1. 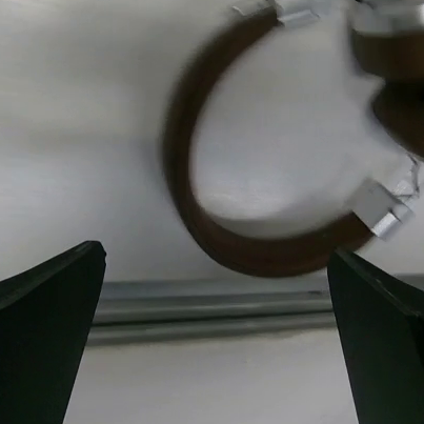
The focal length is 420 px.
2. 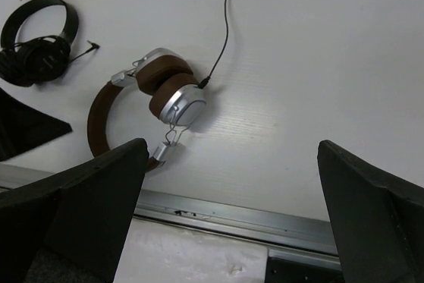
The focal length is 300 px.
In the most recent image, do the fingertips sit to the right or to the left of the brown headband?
Right
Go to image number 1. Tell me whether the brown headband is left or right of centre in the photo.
Right
